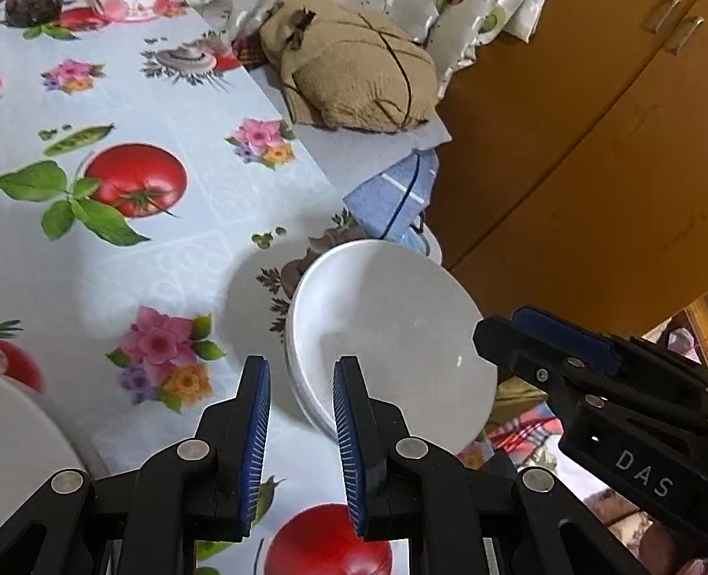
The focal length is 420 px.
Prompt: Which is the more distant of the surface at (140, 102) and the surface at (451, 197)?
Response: surface at (451, 197)

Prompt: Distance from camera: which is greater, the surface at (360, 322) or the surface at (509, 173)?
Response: surface at (509, 173)

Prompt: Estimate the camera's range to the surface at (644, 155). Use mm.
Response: 621

